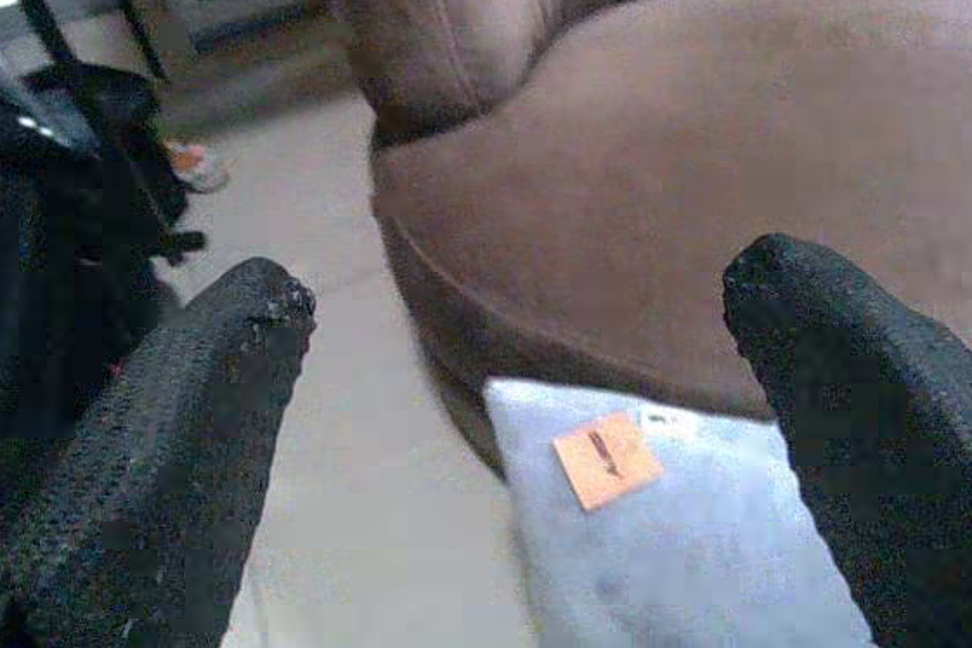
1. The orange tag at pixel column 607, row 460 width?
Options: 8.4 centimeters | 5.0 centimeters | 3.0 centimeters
5.0 centimeters
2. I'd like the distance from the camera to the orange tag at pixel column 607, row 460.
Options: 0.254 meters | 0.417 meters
0.417 meters
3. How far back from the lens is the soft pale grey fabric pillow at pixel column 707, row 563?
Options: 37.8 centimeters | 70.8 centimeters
37.8 centimeters
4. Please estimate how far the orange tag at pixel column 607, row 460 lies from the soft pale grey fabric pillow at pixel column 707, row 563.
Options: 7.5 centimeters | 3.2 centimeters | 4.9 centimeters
7.5 centimeters
